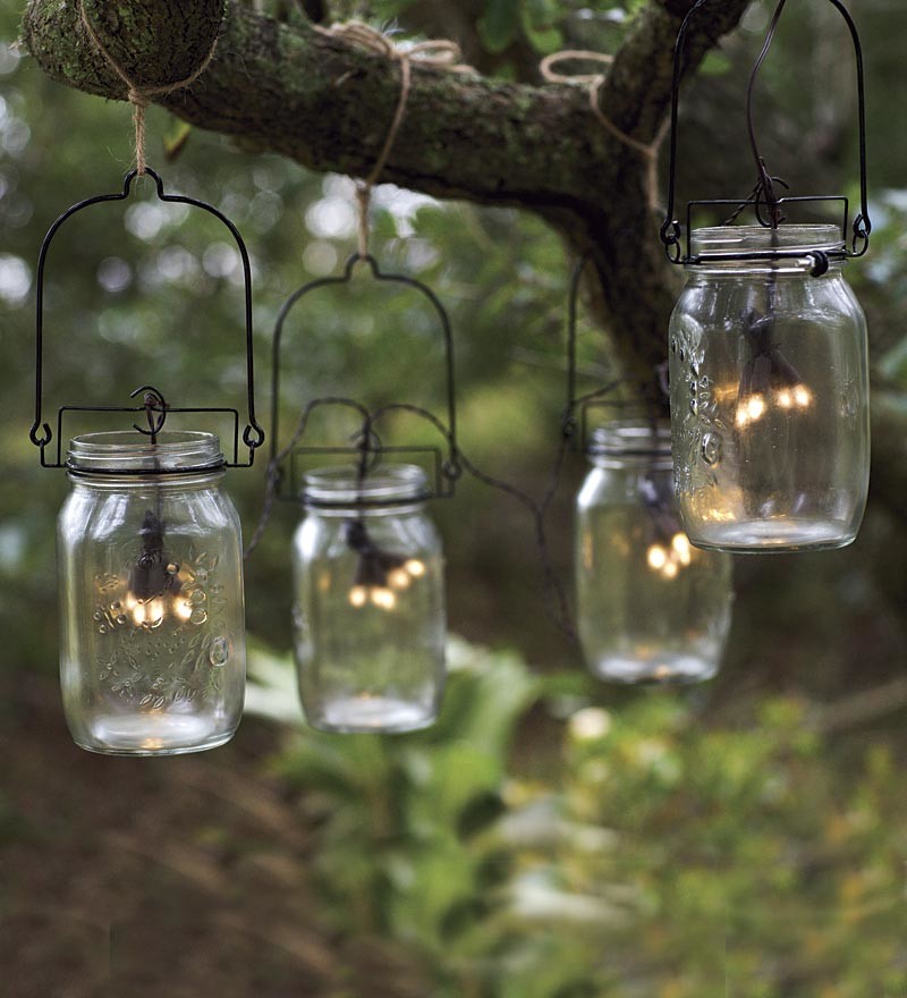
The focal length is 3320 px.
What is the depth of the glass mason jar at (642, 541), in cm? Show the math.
Edges: (651, 426), (651, 682)
Physical size ≈ 13.4 cm
Size in pixels = 682 − 426 = 256 px
Distance from the camera = focal length × physical size / size in pixels = 3320 × 13.4 / 256 = 173.8 cm
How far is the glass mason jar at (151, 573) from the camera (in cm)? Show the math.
Edges: (147, 434), (151, 756)
Physical size ≈ 15.0 cm
Size in pixels = √((151 − 147)² + (756 − 434)²) = 322 px
Distance from the camera = focal length × physical size / size in pixels = 3320 × 15.0 / 322 = 154.7 cm
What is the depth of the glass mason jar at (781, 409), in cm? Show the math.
Edges: (769, 227), (769, 551)
Physical size ≈ 14.9 cm
Size in pixels = 551 − 227 = 324 px
Distance from the camera = focal length × physical size / size in pixels = 3320 × 14.9 / 324 = 152.7 cm
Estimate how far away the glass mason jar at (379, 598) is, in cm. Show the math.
Edges: (380, 464), (379, 732)
Physical size ≈ 14.0 cm
Size in pixels = √((380 − 379)² + (732 − 464)²) = 268 px
Distance from the camera = focal length × physical size / size in pixels = 3320 × 14.0 / 268 = 173.4 cm
